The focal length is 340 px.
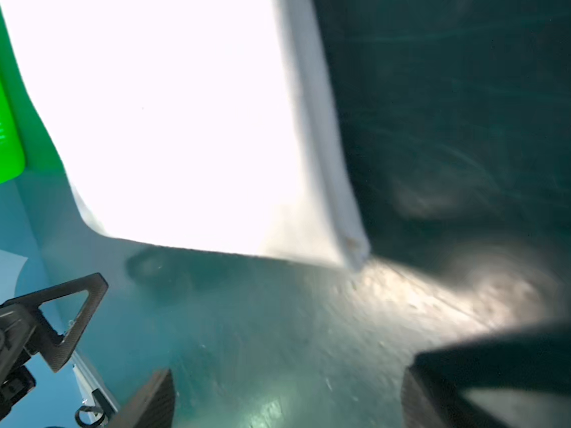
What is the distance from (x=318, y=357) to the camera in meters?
0.12

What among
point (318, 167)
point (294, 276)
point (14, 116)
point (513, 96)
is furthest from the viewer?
point (14, 116)

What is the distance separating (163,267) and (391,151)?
0.511ft

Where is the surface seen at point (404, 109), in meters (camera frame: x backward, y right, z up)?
(-0.074, 0.026, 0.022)

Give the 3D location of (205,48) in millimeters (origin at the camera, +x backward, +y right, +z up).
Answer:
(-96, -23, 45)

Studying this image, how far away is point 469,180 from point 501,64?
0.068ft

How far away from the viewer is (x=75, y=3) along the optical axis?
0.14 meters

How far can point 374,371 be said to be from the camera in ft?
0.34

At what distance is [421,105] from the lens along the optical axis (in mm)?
72

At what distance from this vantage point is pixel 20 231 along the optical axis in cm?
60.0

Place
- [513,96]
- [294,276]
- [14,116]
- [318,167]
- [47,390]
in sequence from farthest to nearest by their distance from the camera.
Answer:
[47,390] > [14,116] > [294,276] > [318,167] > [513,96]

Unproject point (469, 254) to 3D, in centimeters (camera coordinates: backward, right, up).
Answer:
(-7.4, 4.0, -0.8)

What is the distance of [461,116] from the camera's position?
0.07 meters

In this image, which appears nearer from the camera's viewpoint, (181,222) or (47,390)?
(181,222)

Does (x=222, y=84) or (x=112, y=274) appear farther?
(x=112, y=274)

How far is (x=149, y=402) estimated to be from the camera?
0.08m

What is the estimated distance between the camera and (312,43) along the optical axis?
0.269ft

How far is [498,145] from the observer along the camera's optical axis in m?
0.06

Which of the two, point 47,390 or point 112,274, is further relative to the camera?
point 47,390

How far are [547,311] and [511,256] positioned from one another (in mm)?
11

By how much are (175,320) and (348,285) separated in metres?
0.14

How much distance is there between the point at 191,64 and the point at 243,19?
25 millimetres

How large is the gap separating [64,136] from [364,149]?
0.19 metres
